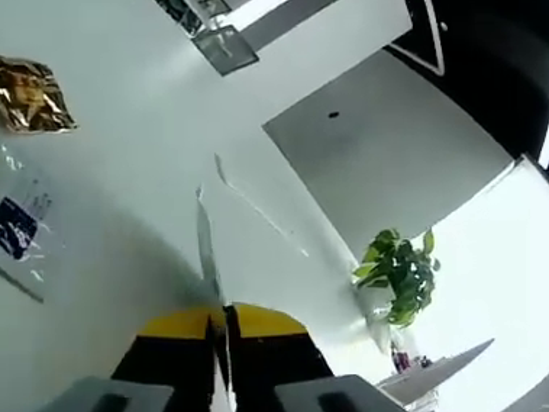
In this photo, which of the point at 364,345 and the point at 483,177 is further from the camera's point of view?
the point at 483,177

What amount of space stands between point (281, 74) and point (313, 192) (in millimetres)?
1199

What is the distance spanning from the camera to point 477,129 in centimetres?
259.1

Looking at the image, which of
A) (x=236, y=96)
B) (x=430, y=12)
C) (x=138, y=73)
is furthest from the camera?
(x=430, y=12)

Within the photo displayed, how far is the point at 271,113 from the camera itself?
2.94 metres

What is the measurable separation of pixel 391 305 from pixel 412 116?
260.2 cm

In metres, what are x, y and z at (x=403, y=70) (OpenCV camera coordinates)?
(1.674, -1.596, 3.301)

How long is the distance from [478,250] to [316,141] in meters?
2.09

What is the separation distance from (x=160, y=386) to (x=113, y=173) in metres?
0.16

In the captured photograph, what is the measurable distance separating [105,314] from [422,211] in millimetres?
2824

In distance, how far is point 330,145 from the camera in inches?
127.85

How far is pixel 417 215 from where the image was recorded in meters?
2.56

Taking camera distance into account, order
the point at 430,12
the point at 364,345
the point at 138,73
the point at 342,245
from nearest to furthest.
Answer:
the point at 138,73 < the point at 364,345 < the point at 342,245 < the point at 430,12

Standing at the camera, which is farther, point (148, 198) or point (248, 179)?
point (248, 179)

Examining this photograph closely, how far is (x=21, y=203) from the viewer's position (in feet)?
0.34

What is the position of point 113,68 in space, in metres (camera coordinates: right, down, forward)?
(-0.161, -0.137, 0.255)

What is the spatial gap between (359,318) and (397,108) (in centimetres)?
288.0

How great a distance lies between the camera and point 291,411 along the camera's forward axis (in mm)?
54

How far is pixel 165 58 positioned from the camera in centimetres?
44.1

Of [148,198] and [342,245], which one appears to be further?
[342,245]

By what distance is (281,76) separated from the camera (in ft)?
8.79

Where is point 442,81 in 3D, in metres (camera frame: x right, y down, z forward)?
(2.059, -1.351, 3.012)

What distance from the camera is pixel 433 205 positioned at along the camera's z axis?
8.294 feet
